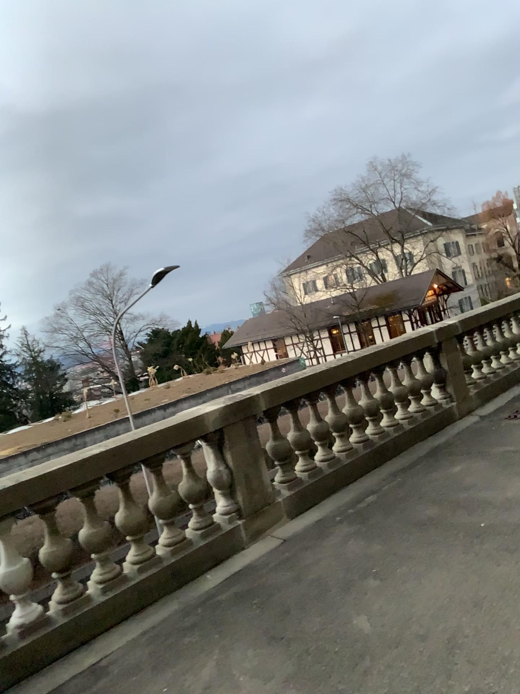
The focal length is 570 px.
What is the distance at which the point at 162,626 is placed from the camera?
3357 millimetres

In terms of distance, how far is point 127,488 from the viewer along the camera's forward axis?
3.76 meters

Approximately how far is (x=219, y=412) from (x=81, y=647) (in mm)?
1742

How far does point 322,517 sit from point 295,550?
1.82 feet

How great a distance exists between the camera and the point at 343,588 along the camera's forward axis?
3.21 metres

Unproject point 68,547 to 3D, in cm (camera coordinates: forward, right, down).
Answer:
(350, -117, 127)

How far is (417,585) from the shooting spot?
3.02 metres

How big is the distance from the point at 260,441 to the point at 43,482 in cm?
176

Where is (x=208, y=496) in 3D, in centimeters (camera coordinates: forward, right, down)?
(424, -37, 116)

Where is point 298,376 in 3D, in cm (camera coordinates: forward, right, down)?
(491, 34, 32)

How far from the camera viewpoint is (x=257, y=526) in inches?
173

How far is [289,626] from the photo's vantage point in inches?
117

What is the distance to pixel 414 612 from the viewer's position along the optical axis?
9.11 feet

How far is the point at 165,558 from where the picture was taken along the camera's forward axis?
387 centimetres

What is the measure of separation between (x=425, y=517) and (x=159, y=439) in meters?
1.89

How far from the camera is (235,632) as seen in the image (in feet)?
10.1
